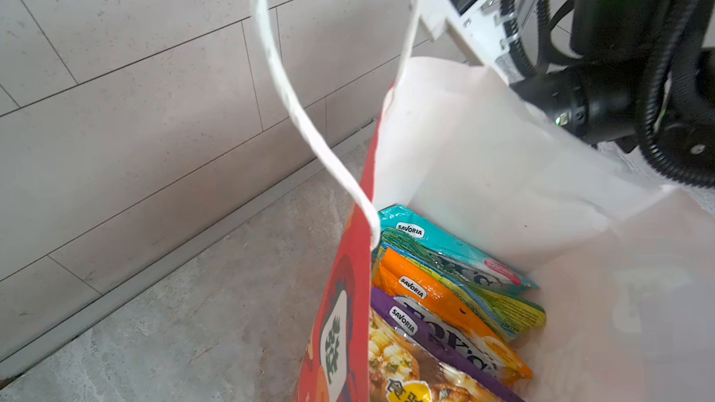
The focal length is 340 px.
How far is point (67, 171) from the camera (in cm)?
28.6
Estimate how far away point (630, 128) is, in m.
0.236
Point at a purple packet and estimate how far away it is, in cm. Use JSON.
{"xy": [398, 316], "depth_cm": 25.9}
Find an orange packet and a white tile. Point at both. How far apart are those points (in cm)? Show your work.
Orange packet: pixel (401, 277), depth ≈ 27.8 cm
White tile: pixel (54, 167), depth ≈ 27.7 cm
Gap in the image plane ≈ 29.4 cm
Depth gap = 27.8 - 27.7 = 0.1 cm
Straight-line distance = √(gap in the image plane² + depth gap²) = √(29.4² + 0.1²) = 29.4 cm
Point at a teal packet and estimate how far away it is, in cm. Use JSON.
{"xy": [462, 260], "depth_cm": 31.2}
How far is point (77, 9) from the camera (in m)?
0.228
